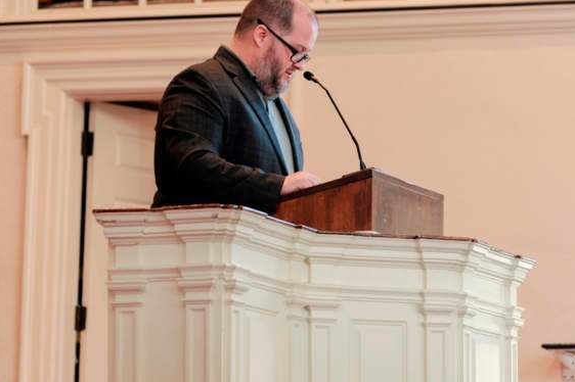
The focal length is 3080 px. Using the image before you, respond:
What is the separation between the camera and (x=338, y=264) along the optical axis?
7.98 meters

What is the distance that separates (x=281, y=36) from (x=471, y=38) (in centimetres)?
498

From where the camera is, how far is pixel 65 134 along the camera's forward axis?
1467 centimetres

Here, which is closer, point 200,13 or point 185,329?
point 185,329

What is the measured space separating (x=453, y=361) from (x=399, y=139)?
5960 millimetres

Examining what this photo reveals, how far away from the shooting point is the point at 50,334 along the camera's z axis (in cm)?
1428

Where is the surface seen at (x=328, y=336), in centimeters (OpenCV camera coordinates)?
(11, 37, 791)

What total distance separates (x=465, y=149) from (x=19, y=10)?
250 cm

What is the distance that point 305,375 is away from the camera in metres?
7.83

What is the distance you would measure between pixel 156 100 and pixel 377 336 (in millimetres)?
7282

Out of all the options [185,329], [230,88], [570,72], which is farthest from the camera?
[570,72]

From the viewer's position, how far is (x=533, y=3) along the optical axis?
545 inches

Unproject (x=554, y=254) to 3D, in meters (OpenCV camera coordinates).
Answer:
(1.17, 0.28, 13.52)

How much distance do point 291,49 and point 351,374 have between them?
4.87ft

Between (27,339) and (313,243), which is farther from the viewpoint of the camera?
(27,339)

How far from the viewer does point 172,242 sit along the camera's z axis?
7.49 m

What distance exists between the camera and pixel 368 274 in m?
8.01

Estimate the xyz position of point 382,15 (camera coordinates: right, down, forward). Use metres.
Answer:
(0.43, -0.80, 14.09)

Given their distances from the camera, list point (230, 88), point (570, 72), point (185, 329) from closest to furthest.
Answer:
point (185, 329) → point (230, 88) → point (570, 72)

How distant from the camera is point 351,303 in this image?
7.96m

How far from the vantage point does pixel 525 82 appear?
13833 mm

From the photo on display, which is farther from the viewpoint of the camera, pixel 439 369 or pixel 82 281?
pixel 82 281

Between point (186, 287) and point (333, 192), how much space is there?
776 mm
